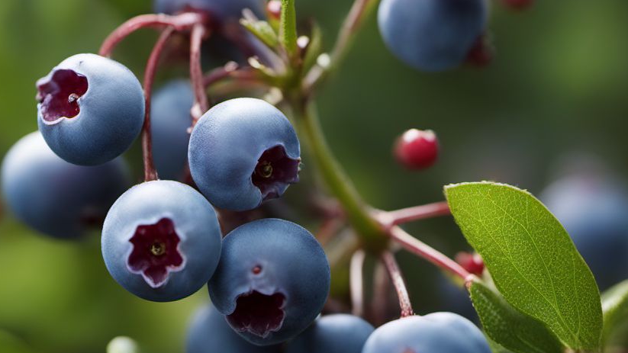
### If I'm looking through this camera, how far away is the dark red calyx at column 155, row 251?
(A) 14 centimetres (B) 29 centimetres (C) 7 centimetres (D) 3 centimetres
A

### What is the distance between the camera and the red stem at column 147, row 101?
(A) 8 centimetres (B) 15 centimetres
B

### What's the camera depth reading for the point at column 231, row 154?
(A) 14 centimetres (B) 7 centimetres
A

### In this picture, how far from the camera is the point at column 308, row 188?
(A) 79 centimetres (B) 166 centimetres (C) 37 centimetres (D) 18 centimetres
D

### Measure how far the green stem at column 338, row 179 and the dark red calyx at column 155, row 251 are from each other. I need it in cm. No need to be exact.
3 centimetres.

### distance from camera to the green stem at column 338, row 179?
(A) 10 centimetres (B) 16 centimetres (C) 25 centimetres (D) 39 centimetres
B

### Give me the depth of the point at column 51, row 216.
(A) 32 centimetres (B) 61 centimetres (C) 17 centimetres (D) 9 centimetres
C

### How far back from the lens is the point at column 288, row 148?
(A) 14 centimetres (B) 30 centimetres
A

